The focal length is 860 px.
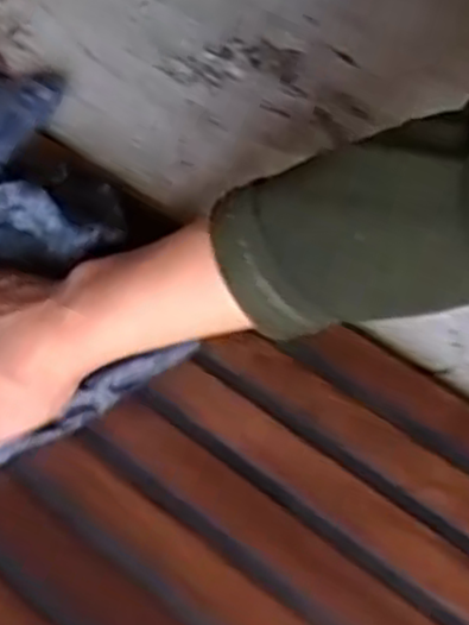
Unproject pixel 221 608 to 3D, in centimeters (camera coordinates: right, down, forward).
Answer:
(-0.4, 12.1, 39.7)

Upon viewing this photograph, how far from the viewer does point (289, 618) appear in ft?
1.292

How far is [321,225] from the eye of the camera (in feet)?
1.139

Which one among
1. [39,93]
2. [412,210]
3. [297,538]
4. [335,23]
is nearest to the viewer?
[412,210]

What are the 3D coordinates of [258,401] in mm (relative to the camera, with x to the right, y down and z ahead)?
(13, 41, 446)

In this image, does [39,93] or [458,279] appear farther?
[39,93]

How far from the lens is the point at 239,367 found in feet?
1.487

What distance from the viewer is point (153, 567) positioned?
0.409 metres

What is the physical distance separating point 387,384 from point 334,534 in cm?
7.7

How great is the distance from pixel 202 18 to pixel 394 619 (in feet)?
1.386

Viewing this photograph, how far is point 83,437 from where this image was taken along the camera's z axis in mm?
436

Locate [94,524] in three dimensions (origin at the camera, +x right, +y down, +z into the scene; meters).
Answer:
(-0.062, 0.091, 0.418)

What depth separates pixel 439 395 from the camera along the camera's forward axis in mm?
443

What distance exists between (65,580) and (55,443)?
61 millimetres

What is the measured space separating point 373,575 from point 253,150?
0.884 ft

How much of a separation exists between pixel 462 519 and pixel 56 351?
0.659ft

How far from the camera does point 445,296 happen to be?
13.92 inches

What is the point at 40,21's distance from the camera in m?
0.624

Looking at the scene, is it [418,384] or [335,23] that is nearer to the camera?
[418,384]

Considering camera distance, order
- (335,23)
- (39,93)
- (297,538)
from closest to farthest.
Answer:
1. (297,538)
2. (39,93)
3. (335,23)

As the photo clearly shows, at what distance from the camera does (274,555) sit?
408mm

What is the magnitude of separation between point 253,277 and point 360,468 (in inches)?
4.58

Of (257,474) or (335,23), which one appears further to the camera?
(335,23)
